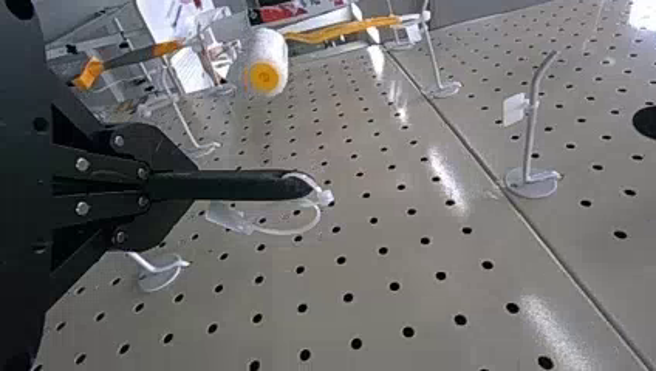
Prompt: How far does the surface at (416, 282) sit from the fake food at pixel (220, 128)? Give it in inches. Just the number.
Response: Not in frame

